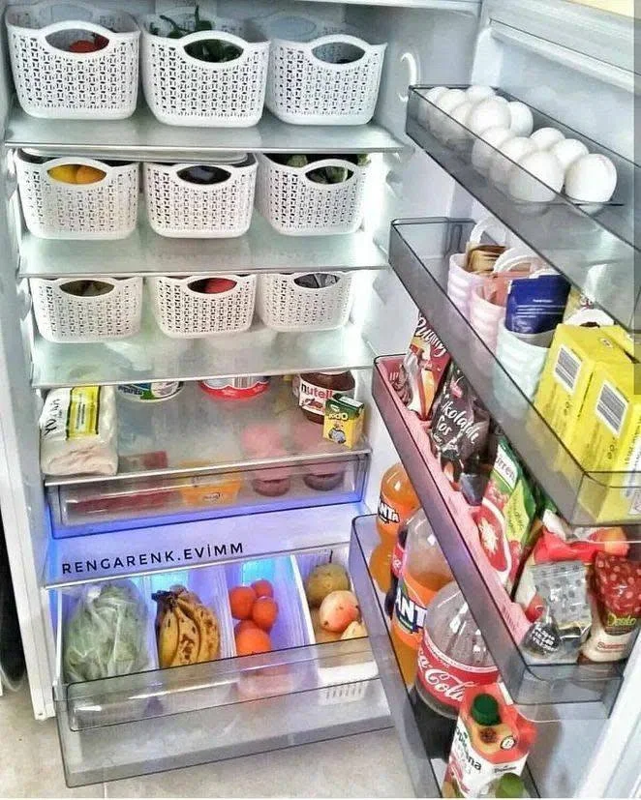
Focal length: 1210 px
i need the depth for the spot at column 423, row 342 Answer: 157.3 cm or so.
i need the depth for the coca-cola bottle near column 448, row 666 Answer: 149.8 cm or so.
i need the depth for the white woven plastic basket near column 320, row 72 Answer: 164.2 cm or so.
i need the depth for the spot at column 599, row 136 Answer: 133.5 cm or so.
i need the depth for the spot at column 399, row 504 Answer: 174.8 cm or so.
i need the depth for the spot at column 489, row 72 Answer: 152.4 cm or so.
